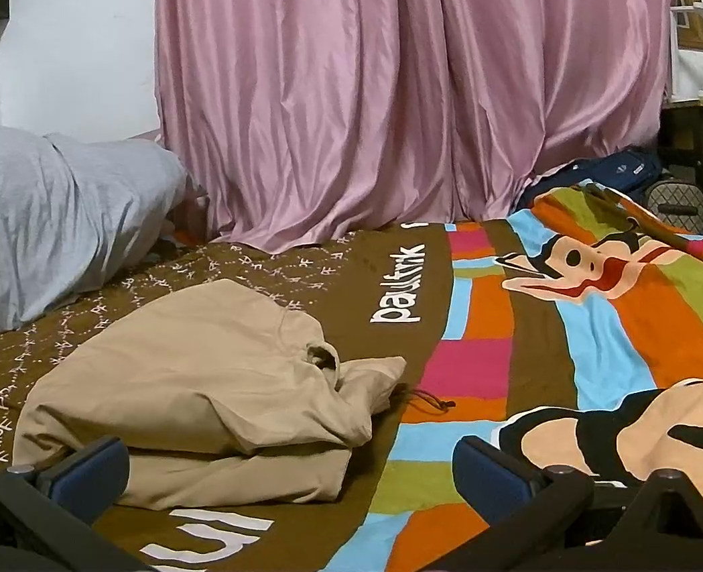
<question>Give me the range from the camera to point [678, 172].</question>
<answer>About 1.13 m</answer>
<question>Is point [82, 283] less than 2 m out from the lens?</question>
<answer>Yes</answer>
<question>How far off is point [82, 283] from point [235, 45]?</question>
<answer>About 0.85 m</answer>
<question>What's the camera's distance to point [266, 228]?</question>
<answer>About 1.26 m</answer>
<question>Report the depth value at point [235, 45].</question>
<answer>About 1.34 m</answer>
